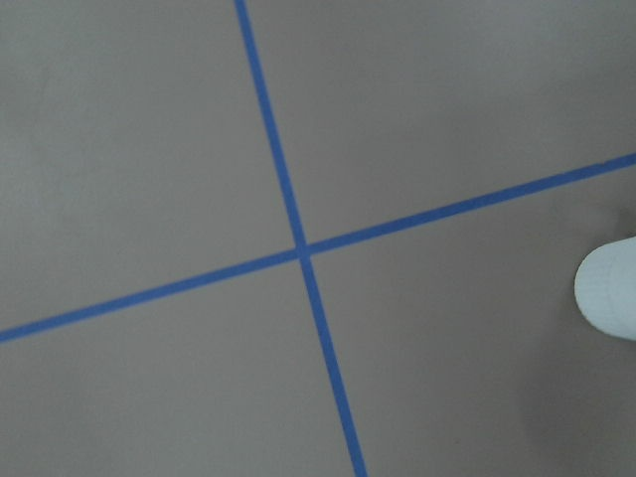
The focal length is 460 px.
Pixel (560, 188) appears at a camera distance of 39.4 cm.
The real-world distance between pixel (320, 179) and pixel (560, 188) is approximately 20.6 cm.
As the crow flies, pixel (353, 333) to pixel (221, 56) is 27.5 cm.
